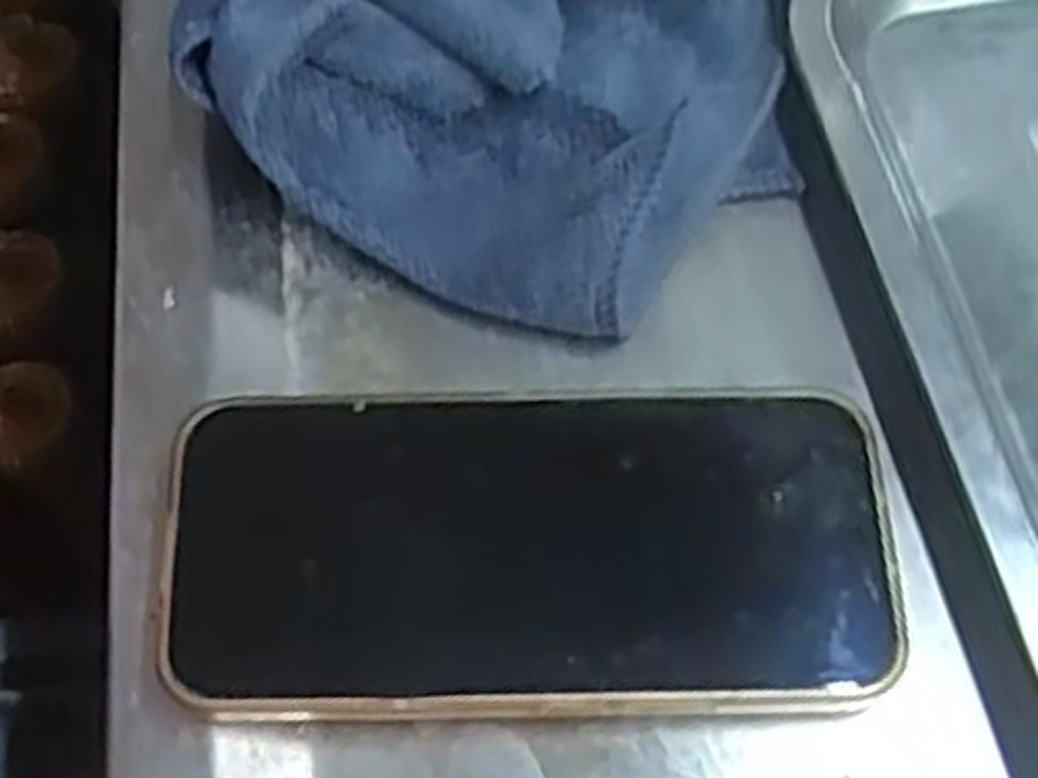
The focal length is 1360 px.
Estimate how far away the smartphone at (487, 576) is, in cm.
30.3
